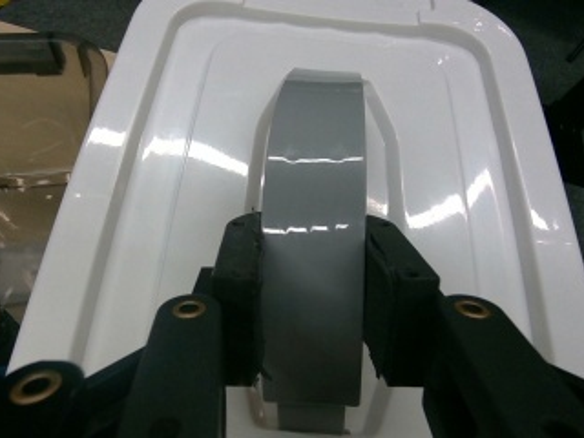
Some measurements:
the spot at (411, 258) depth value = 7.6 cm
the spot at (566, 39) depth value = 170.5 cm
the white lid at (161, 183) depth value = 13.7 cm
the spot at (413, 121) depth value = 15.7 cm
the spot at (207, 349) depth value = 5.6 cm
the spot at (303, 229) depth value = 8.4 cm
